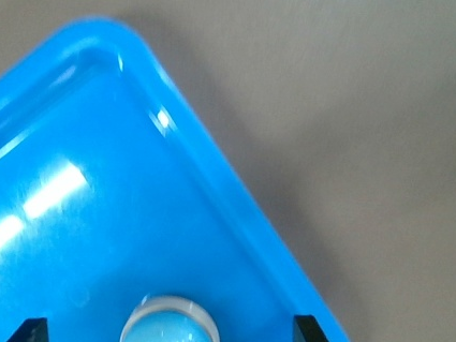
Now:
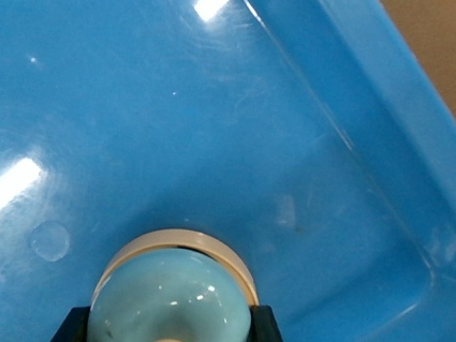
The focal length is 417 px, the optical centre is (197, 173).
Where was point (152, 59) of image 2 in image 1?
[136, 199]
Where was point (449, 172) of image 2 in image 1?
[289, 283]
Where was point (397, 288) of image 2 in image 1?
[281, 340]
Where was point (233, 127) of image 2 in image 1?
[181, 239]
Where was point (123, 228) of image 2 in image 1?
[117, 291]
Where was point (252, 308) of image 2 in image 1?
on the gripper
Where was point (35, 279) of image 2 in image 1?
[66, 316]
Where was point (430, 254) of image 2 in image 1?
hidden
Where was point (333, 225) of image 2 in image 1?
[240, 299]
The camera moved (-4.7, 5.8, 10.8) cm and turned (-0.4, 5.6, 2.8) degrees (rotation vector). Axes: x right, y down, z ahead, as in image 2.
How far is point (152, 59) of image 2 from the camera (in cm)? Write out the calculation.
Same point in image 1: (136, 199)
Lens distortion: small
Corrected for the turn = (136, 199) rotated by (0.4, -5.6, -2.8) degrees = (95, 201)
Disparity in y = 201 − 59 = 142 px
Pixels from centre = 201 − 173 = 28 px
Depth = (focal length × move down − pixels from centre × move ahead) / disparity = (417 × 5.8 − 28 × 10.8) / 142 = (2418.6 − 302.4) / 142 = 2116.2 / 142 = 14.9 cm
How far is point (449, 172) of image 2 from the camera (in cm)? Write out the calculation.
Same point in image 1: (289, 283)
Lens distortion: small
Corrected for the turn = (289, 283) rotated by (0.4, -5.6, -2.8) degrees = (252, 274)
Disparity in x = 252 − 449 = -197 px
Pixels from centre = 252 − 197 = 55 px
Depth = (focal length × move right − pixels from centre × move ahead) / disparity = (417 × (-4.7) − 55 × 10.8) / (-197) = (-1959.9 − 594) / (-197) = -2553.9 / (-197) = 13.0 cm
